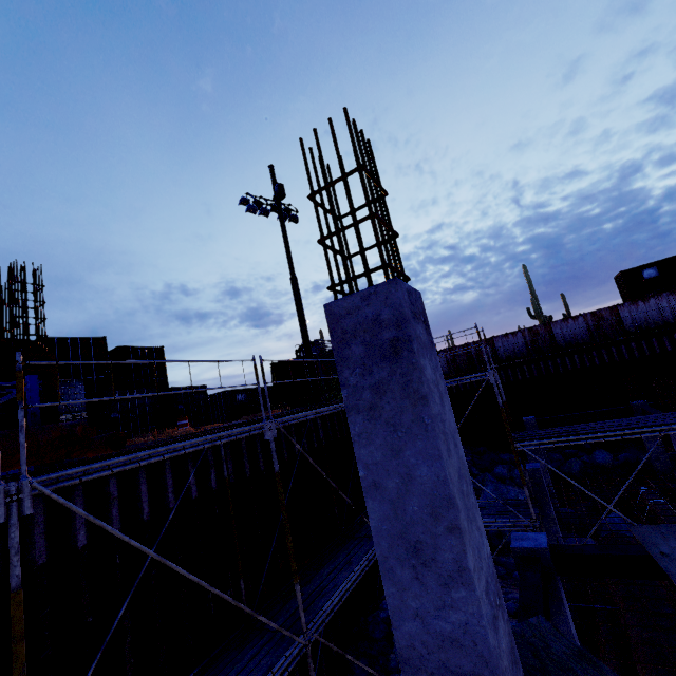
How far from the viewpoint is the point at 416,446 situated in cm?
218

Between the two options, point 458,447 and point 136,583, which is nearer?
point 458,447

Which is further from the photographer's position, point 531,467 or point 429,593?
point 531,467

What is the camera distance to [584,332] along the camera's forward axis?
78.4 ft

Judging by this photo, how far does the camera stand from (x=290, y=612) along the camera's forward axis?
7.08 meters

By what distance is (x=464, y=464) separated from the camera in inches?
98.8

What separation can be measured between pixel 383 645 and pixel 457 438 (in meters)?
10.6

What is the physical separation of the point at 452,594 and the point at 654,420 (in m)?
9.27

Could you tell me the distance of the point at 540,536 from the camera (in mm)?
6387

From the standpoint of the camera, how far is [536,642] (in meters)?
4.18

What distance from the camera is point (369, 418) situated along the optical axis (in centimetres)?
235

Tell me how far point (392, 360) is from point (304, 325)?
1245cm

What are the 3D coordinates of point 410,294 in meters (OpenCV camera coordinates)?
(0.54, -0.33, 2.52)

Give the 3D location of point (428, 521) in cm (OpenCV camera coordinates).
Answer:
(57, 115, 212)

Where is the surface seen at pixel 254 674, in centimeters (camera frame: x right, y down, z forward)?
(-140, 561, 563)

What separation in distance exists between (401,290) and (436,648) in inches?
88.0

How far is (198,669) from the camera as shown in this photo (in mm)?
5949

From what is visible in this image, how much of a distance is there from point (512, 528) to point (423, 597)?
8712mm

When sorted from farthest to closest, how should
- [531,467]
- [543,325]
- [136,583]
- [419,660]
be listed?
[543,325] → [531,467] → [136,583] → [419,660]

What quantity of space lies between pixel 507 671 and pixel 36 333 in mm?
12115

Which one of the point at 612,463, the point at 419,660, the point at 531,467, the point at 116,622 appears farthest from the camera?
the point at 612,463

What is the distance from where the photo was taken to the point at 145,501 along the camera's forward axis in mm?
6062

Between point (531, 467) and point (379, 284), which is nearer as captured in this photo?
point (379, 284)
